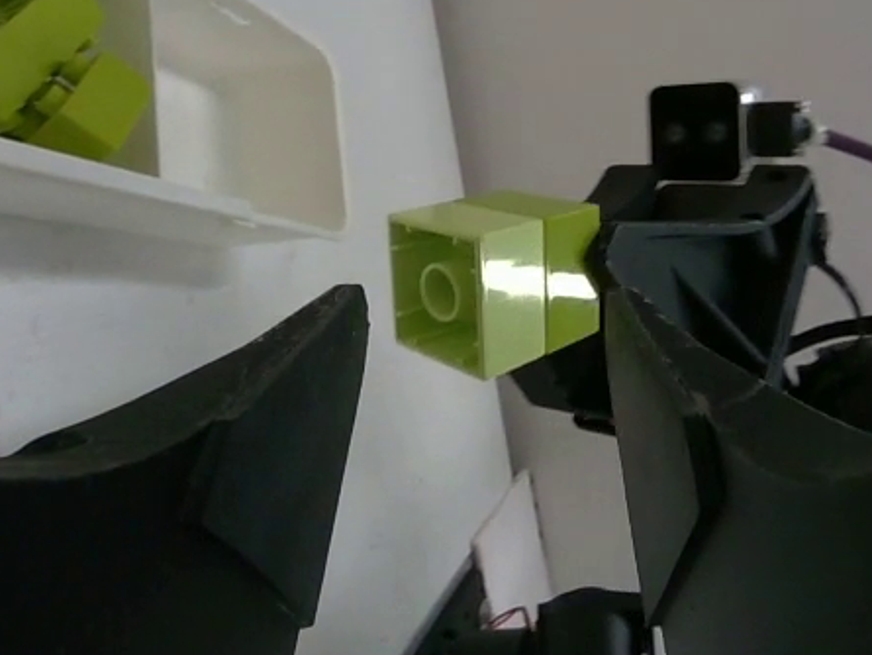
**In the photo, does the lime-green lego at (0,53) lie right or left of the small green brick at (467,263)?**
Left

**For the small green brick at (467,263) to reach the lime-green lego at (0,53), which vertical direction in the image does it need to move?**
Up

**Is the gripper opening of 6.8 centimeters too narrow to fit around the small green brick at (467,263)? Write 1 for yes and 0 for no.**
0

